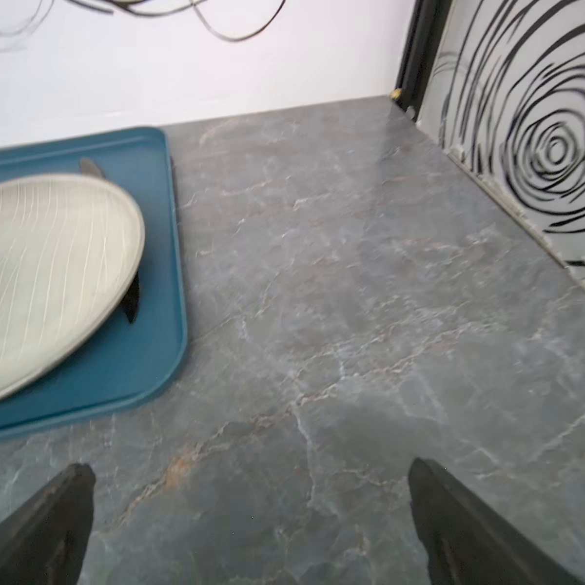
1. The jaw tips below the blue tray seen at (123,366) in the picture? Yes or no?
Yes.
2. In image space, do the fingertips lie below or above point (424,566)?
The fingertips appear above point (424,566) in the photo.
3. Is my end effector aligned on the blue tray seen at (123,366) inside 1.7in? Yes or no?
No.
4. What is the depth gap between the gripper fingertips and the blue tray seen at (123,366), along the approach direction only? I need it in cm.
Along the tool axis, the blue tray seen at (123,366) sits beyond the tool tip by 8.7cm.
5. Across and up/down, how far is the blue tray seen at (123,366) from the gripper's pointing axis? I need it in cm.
The alignment correction needed for the blue tray seen at (123,366) in the end effector's frame is 7.5cm left and 3.3cm down.
